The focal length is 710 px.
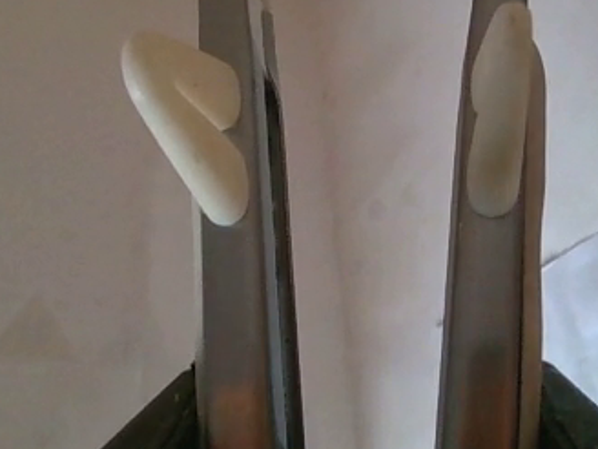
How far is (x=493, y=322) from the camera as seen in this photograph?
0.077m

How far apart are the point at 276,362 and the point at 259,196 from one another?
0.062 feet

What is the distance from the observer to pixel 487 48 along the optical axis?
8.0cm

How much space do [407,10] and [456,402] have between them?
0.206m

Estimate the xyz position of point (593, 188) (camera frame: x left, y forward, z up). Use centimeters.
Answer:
(-8.6, 20.2, 1.0)

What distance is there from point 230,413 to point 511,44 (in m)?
0.052

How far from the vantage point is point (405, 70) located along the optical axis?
26.5cm

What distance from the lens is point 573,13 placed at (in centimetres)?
19.3

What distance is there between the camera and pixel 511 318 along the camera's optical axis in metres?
0.077

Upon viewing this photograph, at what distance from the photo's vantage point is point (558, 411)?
0.247 feet

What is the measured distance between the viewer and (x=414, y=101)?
264mm

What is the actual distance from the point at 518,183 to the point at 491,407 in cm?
2.5

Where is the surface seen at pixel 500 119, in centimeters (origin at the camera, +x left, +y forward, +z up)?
(-2.3, 7.9, 1.2)

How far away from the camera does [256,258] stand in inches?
3.23

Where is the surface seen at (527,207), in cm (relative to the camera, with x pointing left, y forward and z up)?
(-2.6, 8.0, 0.2)

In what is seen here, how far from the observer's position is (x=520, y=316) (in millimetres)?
78

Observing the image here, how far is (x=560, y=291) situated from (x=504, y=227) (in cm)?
15.7
